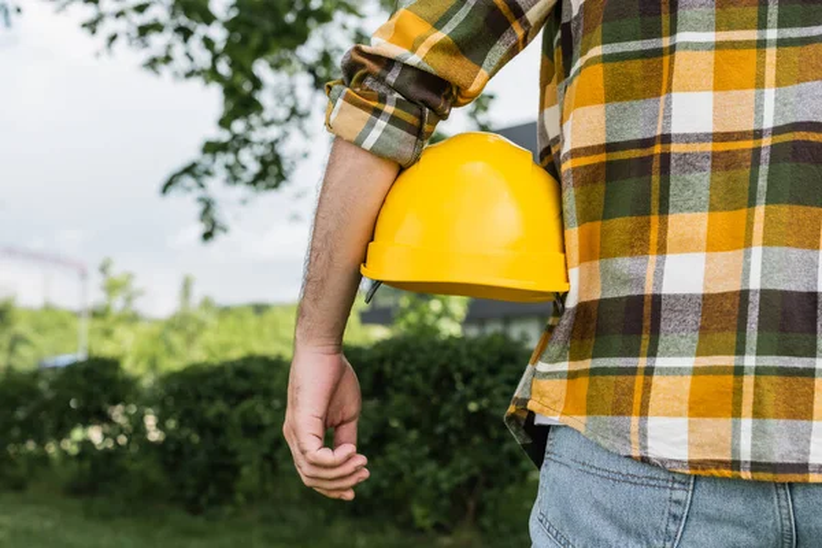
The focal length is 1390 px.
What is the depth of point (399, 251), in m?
1.54
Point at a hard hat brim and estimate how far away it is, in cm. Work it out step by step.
Pixel: (467, 271)
Opposite edges: (363, 266), (566, 280)
Size in pixels = sqrt((566 - 363)**2 + (280 - 266)**2) = 203 px
Actual size ~ 22.4 cm
Depth = focal length * actual size / size in pixels = 1390 * 22.4 / 203 = 153.4 cm
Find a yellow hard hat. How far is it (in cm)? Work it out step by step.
Pixel: (473, 225)
Opposite edges: (374, 230), (561, 222)
Size in pixels = sqrt((561 - 374)**2 + (230 - 222)**2) = 187 px
Actual size ~ 20.7 cm
Depth = focal length * actual size / size in pixels = 1390 * 20.7 / 187 = 153.9 cm
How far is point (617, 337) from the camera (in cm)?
146.2
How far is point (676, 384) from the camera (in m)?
1.43
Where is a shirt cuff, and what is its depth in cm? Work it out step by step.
Pixel: (378, 122)
Opposite edges: (329, 102), (426, 140)
Size in pixels = sqrt((426 - 329)**2 + (140 - 102)**2) = 104 px
Actual size ~ 11.5 cm
Depth = focal length * actual size / size in pixels = 1390 * 11.5 / 104 = 153.7 cm
